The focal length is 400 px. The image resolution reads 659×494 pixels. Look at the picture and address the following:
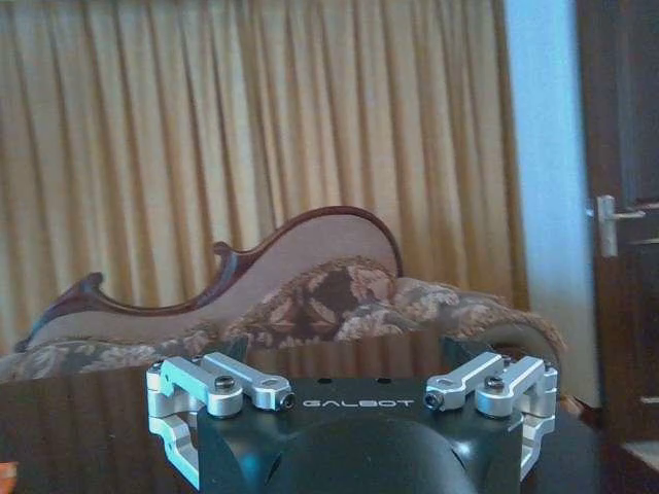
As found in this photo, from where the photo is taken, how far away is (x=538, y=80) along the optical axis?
72.18 inches

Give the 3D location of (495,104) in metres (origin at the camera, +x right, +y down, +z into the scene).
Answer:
(1.054, -0.901, 2.474)

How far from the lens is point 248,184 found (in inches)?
88.68

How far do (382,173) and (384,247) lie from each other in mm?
733

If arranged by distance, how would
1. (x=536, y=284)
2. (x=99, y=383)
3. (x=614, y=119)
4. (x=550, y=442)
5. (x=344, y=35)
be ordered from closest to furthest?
(x=550, y=442) < (x=99, y=383) < (x=614, y=119) < (x=536, y=284) < (x=344, y=35)

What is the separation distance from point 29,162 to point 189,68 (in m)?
1.007

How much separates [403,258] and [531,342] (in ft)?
4.666

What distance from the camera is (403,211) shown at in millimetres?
2430

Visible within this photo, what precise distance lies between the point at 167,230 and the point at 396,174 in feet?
4.492

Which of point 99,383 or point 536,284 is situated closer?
point 99,383

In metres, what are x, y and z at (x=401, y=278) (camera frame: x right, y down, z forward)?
(0.345, 0.129, 1.834)

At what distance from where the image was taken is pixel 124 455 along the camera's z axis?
369 mm

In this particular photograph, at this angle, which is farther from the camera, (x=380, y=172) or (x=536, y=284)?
(x=380, y=172)

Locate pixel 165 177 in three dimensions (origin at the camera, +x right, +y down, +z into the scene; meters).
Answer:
(-0.892, -0.405, 2.243)

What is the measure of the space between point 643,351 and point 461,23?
202.8cm

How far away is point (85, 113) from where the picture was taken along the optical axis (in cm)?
218.2

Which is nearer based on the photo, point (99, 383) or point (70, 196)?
point (99, 383)

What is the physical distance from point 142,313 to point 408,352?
1.500 metres

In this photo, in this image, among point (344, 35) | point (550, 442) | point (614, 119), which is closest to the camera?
point (550, 442)

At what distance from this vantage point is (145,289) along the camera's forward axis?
2.268 metres

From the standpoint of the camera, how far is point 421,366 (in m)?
0.513

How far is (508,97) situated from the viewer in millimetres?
2473

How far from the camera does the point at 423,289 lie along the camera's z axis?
1.492m
